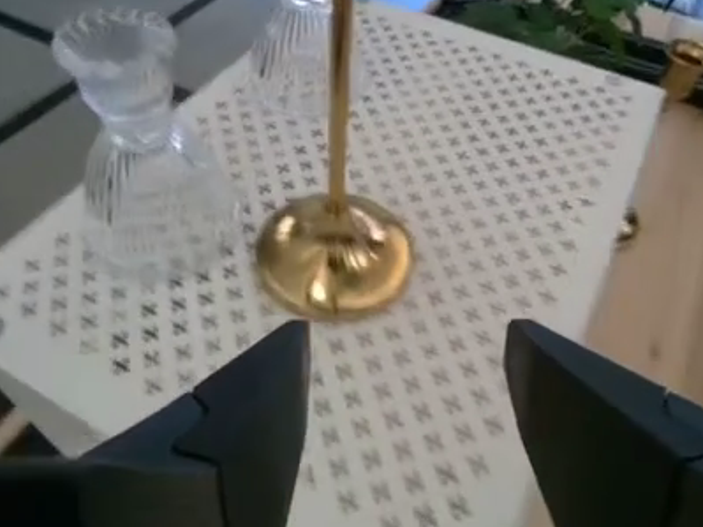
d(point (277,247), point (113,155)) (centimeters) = 7.3
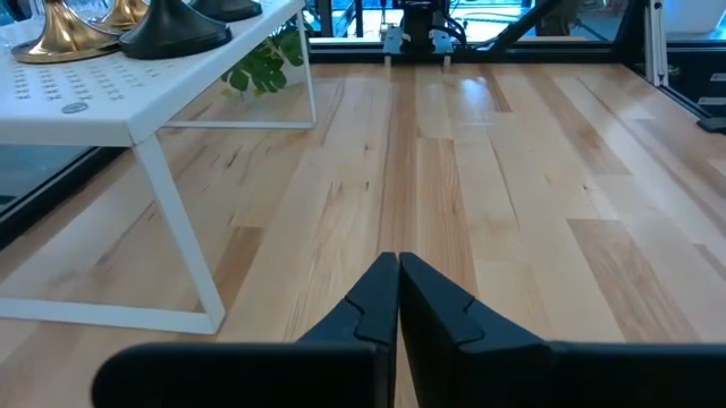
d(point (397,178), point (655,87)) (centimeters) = 47.8
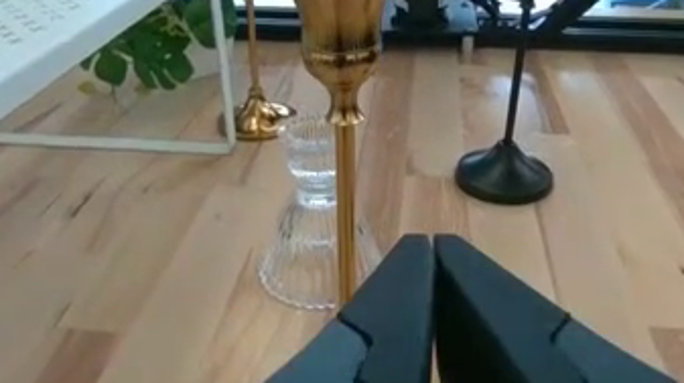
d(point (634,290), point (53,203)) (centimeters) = 37.3
